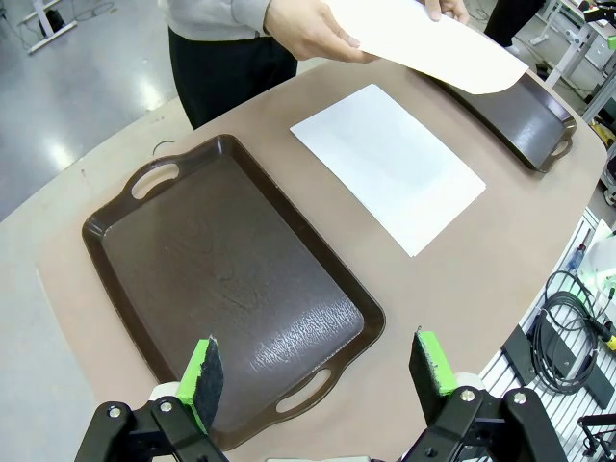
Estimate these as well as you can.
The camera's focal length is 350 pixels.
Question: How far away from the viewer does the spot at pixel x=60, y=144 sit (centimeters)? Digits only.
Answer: 156.5

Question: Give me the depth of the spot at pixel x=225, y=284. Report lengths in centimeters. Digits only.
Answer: 46.2

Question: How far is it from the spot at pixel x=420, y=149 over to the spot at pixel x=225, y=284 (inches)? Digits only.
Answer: 15.7

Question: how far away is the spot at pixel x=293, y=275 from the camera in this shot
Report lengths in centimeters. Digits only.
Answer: 47.4

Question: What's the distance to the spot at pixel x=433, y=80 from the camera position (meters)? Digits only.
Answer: 0.656

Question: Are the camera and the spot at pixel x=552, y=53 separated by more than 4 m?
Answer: Nope

